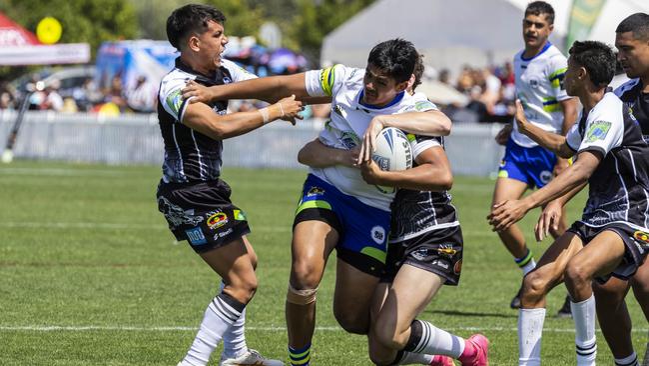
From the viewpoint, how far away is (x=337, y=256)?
48.7 ft

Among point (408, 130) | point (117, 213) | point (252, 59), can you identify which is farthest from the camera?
point (252, 59)

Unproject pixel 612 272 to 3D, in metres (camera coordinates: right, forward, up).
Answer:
(1.70, 14.62, -0.53)

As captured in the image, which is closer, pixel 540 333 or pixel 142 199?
pixel 540 333

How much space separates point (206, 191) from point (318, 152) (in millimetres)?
756

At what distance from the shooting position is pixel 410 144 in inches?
563

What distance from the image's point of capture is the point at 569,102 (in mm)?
22344

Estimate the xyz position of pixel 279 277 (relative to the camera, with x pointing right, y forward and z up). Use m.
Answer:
(-0.46, 25.20, -0.96)

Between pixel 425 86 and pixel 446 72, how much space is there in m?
3.14

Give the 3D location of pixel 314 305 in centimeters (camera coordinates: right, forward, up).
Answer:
(-6, 1448, -71)

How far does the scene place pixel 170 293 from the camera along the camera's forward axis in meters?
22.4

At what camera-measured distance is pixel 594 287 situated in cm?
1515

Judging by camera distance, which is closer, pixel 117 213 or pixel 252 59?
pixel 117 213

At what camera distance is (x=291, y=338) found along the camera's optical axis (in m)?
14.7

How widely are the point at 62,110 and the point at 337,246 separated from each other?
177 feet

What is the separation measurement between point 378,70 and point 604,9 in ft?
149

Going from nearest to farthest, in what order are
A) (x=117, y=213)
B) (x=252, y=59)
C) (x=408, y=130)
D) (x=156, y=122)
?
1. (x=408, y=130)
2. (x=117, y=213)
3. (x=156, y=122)
4. (x=252, y=59)

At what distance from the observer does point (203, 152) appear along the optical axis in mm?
15086

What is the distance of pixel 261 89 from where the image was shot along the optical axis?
49.9 ft

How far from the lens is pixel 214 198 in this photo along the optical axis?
49.5 ft

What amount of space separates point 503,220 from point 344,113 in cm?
177

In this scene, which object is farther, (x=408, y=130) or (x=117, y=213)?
(x=117, y=213)

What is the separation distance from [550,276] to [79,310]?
261 inches
